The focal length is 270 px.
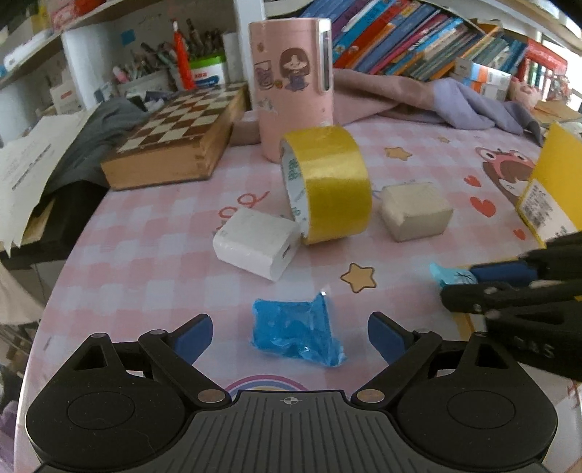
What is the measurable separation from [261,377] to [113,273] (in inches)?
6.51

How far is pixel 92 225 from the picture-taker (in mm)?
256

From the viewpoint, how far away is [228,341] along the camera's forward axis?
165mm

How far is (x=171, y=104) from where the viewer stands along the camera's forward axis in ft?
1.266

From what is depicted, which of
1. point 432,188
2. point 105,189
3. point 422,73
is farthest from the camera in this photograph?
point 422,73

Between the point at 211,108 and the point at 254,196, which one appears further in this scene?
the point at 211,108

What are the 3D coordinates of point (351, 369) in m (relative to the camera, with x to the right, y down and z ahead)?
(0.035, 0.070, 0.149)

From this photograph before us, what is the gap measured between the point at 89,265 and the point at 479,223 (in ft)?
1.279

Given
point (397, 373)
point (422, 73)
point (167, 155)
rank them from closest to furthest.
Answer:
1. point (397, 373)
2. point (167, 155)
3. point (422, 73)

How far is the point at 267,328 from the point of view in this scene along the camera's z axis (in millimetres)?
146

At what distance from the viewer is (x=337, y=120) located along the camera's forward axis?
35.2cm

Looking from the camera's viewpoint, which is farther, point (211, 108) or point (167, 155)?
point (211, 108)

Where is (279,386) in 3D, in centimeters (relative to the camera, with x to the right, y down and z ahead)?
(-0.8, 7.9, 14.4)

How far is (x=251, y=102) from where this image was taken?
42.3 centimetres

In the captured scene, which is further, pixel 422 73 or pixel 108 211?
pixel 422 73

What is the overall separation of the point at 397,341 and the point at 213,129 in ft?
0.954

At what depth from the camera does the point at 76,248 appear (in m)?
0.234

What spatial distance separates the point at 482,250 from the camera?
0.199m

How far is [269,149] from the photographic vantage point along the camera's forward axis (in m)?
0.290

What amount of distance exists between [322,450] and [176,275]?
188 mm

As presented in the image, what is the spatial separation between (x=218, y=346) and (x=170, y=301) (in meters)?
0.056

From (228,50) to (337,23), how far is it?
215mm

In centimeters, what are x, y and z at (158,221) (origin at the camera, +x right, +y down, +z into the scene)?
(-13.4, -3.0, 24.9)
